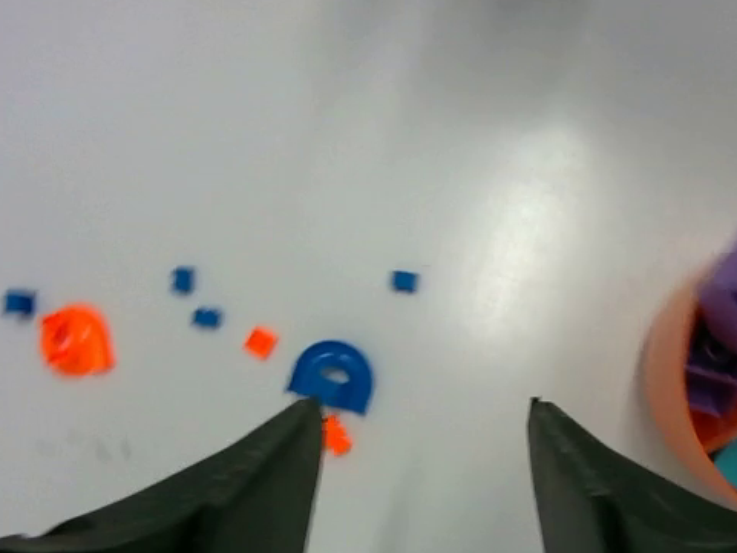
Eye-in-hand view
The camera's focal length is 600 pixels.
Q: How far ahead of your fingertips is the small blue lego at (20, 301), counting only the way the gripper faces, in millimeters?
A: 188 millimeters.
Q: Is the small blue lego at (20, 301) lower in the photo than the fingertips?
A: No.
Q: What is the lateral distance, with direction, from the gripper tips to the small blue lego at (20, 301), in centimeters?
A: 27.1 centimeters left or so.
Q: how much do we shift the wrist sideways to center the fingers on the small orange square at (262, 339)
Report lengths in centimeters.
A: I'd say 11.0 centimeters left.
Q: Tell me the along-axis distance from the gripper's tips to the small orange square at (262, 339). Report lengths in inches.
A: 6.4 inches.
